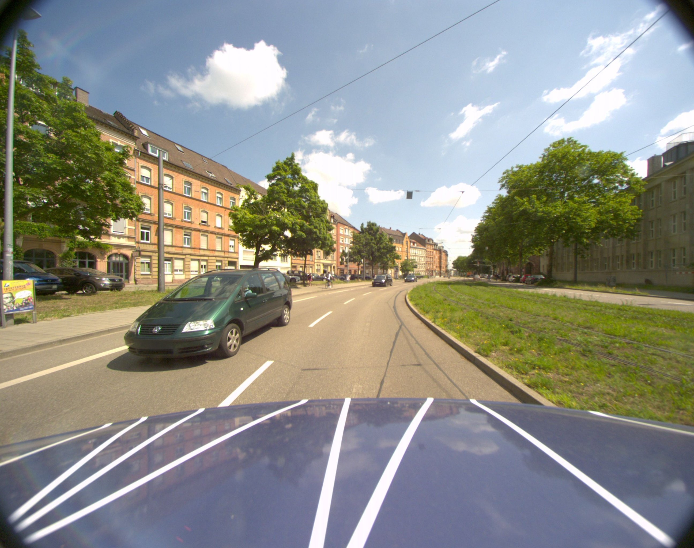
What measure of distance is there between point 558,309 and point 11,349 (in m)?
16.3

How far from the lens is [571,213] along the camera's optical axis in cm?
2349

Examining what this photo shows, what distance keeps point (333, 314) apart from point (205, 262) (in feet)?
102

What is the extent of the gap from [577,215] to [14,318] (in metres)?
38.5

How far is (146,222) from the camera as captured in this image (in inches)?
1089

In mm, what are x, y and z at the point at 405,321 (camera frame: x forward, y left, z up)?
(8324, -1951, -1531)

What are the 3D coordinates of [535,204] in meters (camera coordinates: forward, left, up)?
(25.46, -19.55, 7.56)

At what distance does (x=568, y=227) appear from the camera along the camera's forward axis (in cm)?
2483

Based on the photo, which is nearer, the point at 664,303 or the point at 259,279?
the point at 259,279

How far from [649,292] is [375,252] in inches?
1341

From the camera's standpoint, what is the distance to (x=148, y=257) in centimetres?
2797

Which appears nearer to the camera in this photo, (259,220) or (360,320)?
(360,320)

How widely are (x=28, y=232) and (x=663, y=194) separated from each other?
195 ft

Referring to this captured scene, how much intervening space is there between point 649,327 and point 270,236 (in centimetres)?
2325

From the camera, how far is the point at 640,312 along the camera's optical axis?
9.04 meters

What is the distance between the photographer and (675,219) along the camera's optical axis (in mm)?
24977

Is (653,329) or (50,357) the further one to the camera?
(653,329)

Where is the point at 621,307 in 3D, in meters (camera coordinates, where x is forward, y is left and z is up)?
(10.33, -11.57, -1.29)

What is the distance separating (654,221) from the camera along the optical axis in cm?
2746

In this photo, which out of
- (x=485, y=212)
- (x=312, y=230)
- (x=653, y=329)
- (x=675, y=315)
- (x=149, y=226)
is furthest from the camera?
(x=485, y=212)

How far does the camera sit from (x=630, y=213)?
23.7m

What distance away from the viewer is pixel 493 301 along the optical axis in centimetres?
1239

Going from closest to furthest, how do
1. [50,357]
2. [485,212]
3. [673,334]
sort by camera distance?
[50,357] < [673,334] < [485,212]
